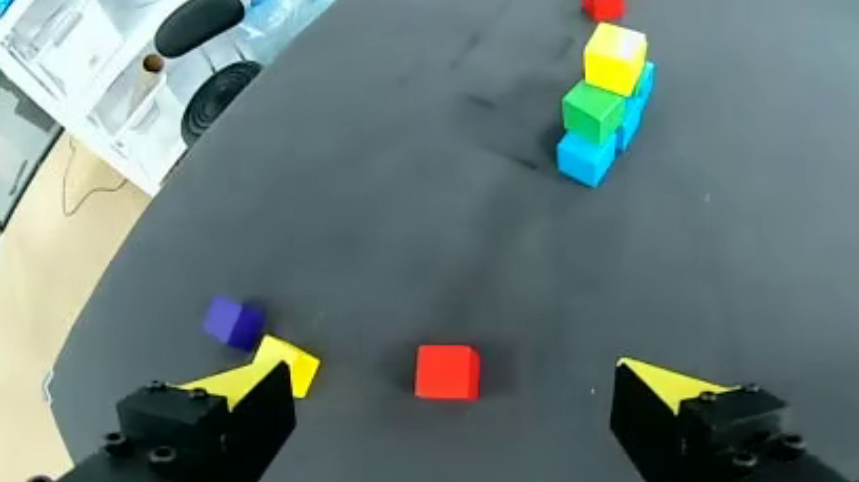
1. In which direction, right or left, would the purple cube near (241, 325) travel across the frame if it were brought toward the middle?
Right.
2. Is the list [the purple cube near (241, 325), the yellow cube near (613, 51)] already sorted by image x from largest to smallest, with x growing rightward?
No.
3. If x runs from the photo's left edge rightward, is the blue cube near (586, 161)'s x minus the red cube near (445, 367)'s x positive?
Yes.
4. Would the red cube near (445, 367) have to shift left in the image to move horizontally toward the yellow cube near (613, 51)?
No.
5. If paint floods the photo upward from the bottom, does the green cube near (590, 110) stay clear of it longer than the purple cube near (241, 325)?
Yes.
